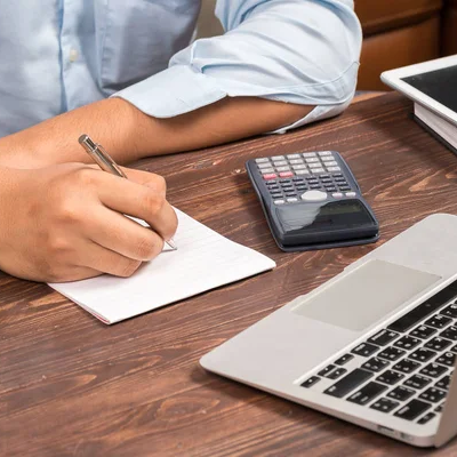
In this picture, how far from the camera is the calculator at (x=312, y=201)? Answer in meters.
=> about 1.232 meters
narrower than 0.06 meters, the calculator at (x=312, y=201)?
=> nope
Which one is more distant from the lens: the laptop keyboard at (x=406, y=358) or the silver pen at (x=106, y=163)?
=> the silver pen
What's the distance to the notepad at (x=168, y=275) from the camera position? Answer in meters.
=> about 1.163 meters
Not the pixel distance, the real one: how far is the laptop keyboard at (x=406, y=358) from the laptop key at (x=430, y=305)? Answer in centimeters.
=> about 7.1 centimeters
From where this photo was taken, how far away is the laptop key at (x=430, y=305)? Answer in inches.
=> about 41.6 inches
